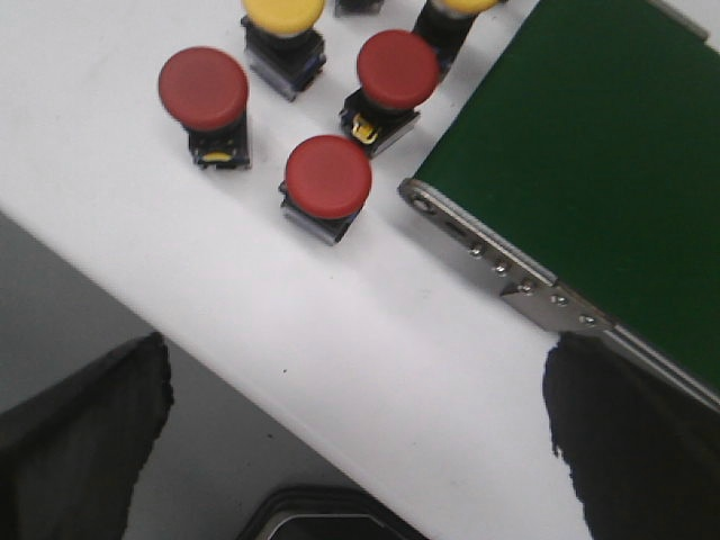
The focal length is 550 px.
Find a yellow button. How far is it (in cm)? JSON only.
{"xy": [281, 21], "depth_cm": 24.8}
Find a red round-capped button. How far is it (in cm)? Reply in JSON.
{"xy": [204, 83], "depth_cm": 24.0}
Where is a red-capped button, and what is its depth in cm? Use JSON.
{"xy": [398, 72], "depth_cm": 24.9}
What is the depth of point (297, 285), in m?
0.301
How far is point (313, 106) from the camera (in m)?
0.320
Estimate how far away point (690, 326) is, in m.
0.250
